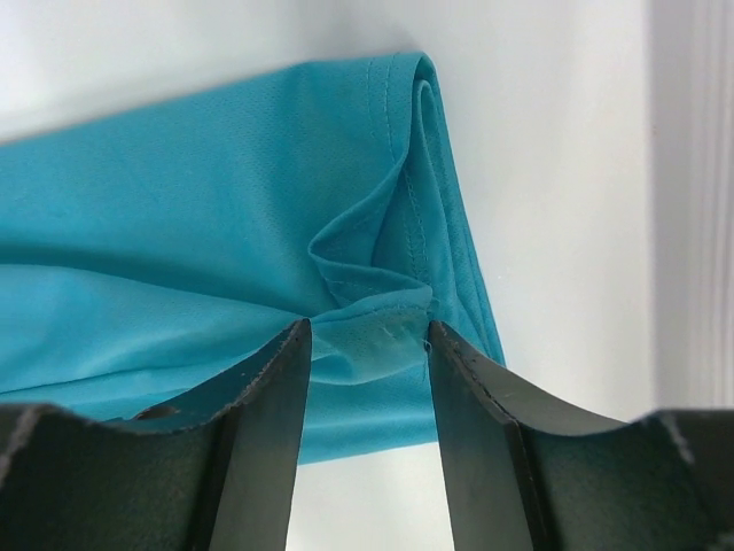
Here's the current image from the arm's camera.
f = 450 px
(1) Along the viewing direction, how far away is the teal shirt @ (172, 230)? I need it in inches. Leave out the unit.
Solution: 8.0
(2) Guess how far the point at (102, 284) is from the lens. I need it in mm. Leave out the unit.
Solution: 205
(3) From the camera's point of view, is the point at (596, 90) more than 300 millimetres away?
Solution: no
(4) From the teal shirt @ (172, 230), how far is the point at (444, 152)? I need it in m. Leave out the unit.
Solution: 0.127
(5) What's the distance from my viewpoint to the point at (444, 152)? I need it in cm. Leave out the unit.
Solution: 18.3
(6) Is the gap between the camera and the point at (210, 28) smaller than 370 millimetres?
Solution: yes
